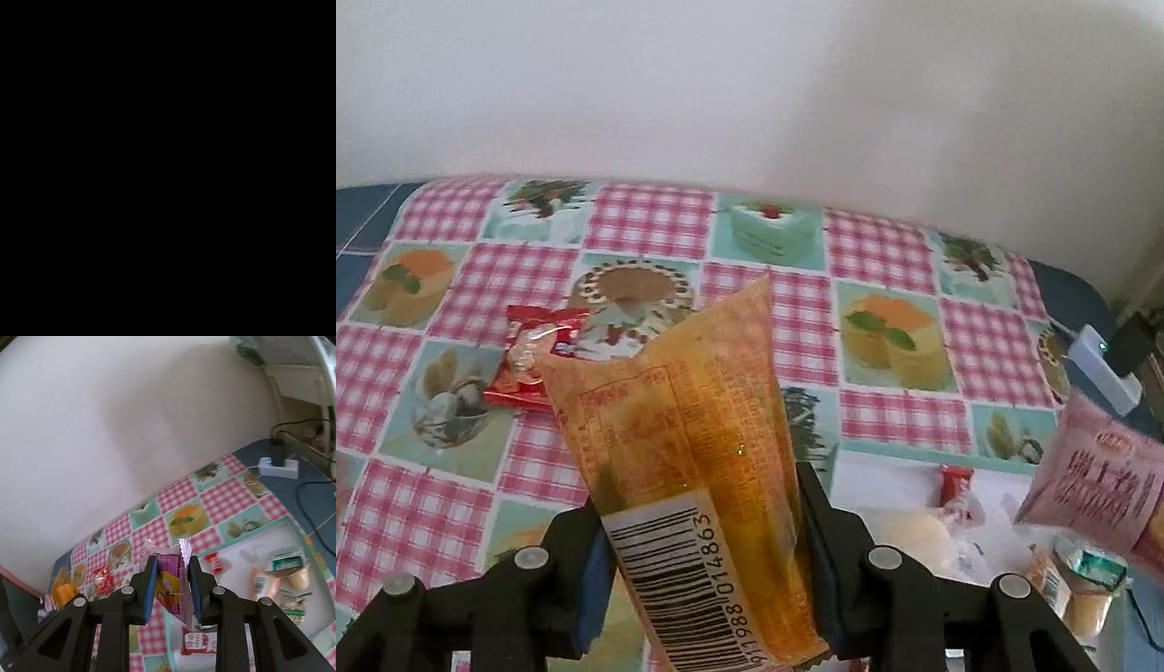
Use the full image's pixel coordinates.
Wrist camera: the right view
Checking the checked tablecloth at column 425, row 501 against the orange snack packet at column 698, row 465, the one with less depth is the orange snack packet.
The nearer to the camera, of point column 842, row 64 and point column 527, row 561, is point column 527, row 561.
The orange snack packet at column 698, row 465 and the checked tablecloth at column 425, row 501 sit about 28.4 cm from each other.
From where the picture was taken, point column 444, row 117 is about 42.4 cm away.
